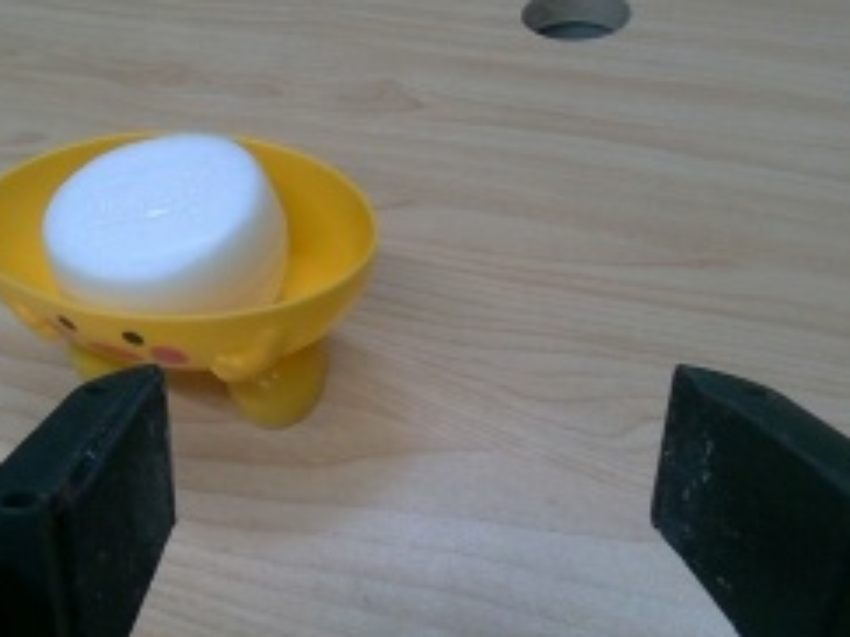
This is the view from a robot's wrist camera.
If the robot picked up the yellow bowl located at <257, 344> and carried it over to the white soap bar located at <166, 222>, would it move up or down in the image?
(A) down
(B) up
(B) up
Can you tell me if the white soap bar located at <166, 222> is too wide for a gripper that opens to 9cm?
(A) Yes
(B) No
(B) No
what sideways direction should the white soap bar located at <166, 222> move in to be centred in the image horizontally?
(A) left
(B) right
(B) right
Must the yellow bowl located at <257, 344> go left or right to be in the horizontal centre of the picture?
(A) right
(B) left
(A) right
